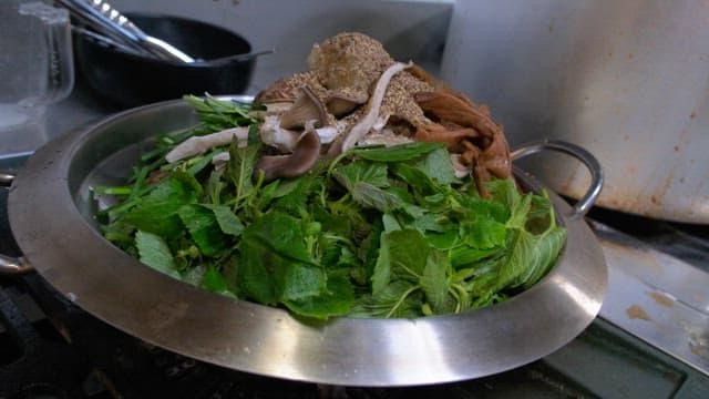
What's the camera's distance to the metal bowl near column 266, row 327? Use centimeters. Roughly 45.8 cm from the viewpoint.
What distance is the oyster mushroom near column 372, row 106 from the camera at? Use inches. I'd say 23.2 in.
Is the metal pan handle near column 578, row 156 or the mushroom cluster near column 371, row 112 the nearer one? Looks like the mushroom cluster.
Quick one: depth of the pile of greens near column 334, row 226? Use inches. That's 20.8 in.
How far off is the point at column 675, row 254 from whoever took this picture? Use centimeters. Depth: 77.6 cm.
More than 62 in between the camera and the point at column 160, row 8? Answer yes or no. No.
